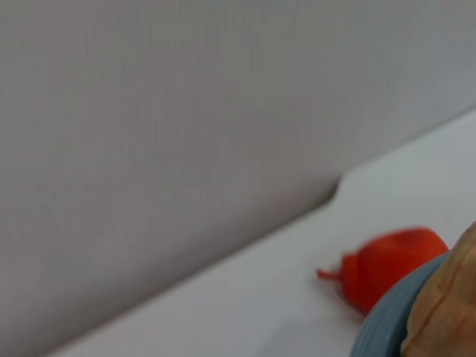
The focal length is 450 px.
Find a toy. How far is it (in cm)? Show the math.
Position in the image: (387, 266)
Edges: (340, 293), (423, 227)
Span in the image = √((423 - 340)² + (293 - 227)²) = 106 px
Physical span ≈ 8.2 cm
Distance = focal length × physical span / span in the image = 450 × 8.2 / 106 = 34.8 cm
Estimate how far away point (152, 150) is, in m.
0.304
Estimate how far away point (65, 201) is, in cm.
28.7
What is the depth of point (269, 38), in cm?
30.6
